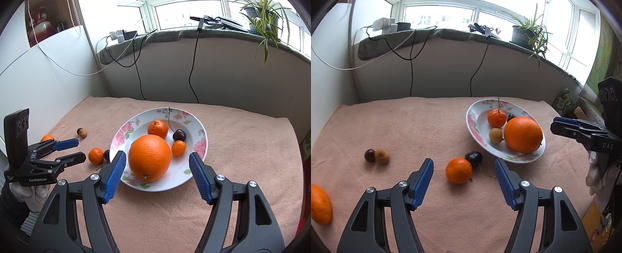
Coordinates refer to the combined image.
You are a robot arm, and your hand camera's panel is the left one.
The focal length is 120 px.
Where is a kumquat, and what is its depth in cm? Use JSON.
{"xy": [178, 148], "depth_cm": 19.3}
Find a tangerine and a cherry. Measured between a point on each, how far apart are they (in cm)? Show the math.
Tangerine: pixel (157, 128), depth: about 22.1 cm
Cherry: pixel (179, 135), depth: about 21.4 cm
Gap in the image plane: about 4.1 cm
Depth gap = 22.1 - 21.4 = 0.7 cm
Distance = sqrt(gap in the image plane^2 + depth gap^2) = sqrt(4.1^2 + 0.7^2) = 4.2 cm
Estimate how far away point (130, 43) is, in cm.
38.7
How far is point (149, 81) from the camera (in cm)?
47.6
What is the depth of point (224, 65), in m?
0.306
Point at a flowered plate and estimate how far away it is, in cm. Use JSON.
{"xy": [202, 136], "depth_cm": 19.3}
